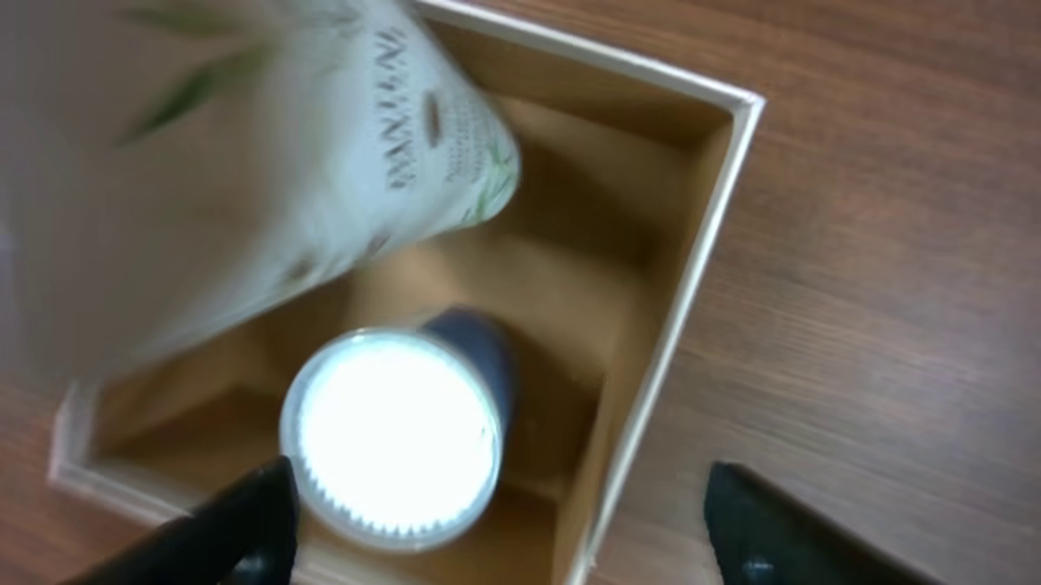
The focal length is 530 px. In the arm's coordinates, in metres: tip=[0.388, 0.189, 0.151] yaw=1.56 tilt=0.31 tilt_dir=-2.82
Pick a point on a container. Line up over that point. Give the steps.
Container: at (579, 268)
Spot straight below the gripper: (552, 318)
Gap right in the picture: about 0.013 m
Gap up in the picture: about 0.024 m
Picture right, in the arm's axes = (cos(yaw), sin(yaw)) = (cos(1.56), sin(1.56)) = (0.011, 1.000)
Picture up, in the arm's axes = (-sin(yaw), cos(yaw)) = (-1.000, 0.011)
Move = gap right * picture right + gap up * picture up = 0.013 * (0.011, 1.000) + 0.024 * (-1.000, 0.011) = (-0.024, 0.013) m
New position = tip + move = (0.388, 0.189) + (-0.024, 0.013) = (0.364, 0.202) m
Distance to move = sqrt((-0.024)^2 + 0.013^2) = 0.027 m
Lined up to begin with (within 0.02 m)? 0.027 >= 0.02, so no
